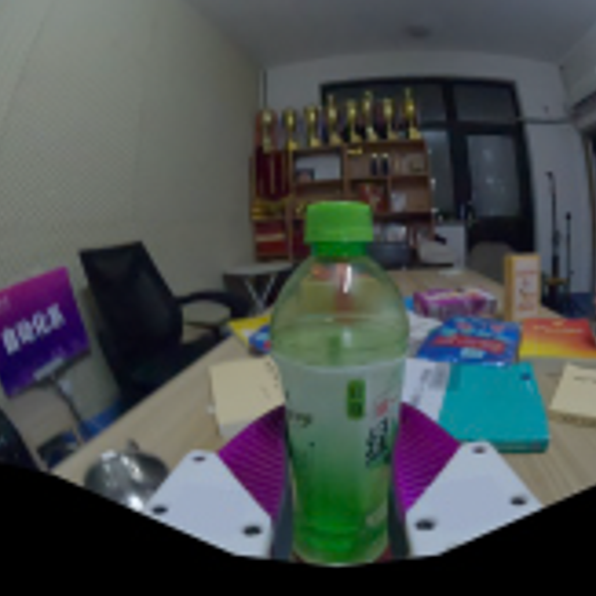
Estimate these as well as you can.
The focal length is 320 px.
Question: How much extra depth does the black chair seen at (140, 308) have over the green bottle seen at (341, 382)?
Answer: About 1.21 m.

Question: How far is the teal book seen at (495, 407) from where the picture was taken?
Answer: About 0.26 m.

Question: dist the teal book seen at (495, 407) to the green bottle seen at (341, 382)?
Answer: About 0.26 m.

